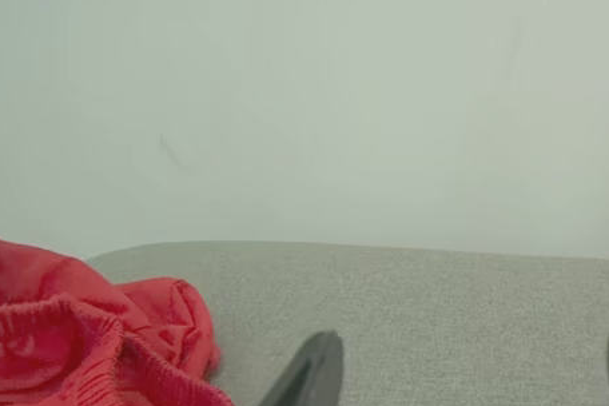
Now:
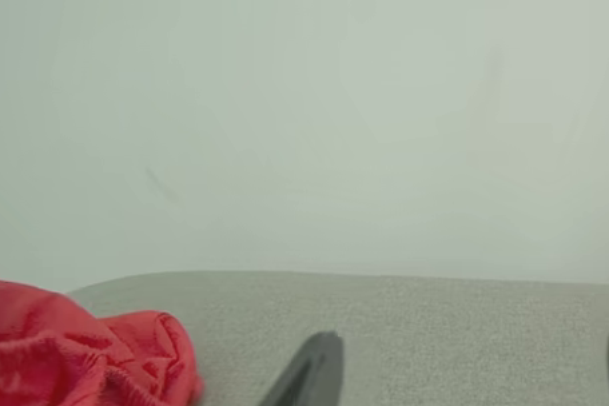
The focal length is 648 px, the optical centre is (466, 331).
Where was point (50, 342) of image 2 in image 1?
[64, 305]
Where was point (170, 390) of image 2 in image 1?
[187, 358]
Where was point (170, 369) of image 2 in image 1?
[187, 337]
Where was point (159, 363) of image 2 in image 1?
[176, 331]
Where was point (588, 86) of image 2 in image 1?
out of view
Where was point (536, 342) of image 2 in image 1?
[560, 317]
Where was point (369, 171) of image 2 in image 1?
[388, 141]
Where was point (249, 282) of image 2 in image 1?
[265, 252]
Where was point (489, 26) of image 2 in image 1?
out of view
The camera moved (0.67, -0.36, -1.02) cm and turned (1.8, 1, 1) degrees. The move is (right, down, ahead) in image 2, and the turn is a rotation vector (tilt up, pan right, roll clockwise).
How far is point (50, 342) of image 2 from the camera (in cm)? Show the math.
Match in image 1: (64, 305)
Lens distortion: too large to triangulate
Depth ≈ 23.5 cm
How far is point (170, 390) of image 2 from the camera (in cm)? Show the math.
Match in image 1: (187, 358)
Lens distortion: small
Without the rotation = (187, 358) rotated by (-1.8, -1, -1) degrees = (174, 384)
Disparity in y = 384 - 390 = -6 px, too small to triangulate
Depth ≈ 30.5 cm
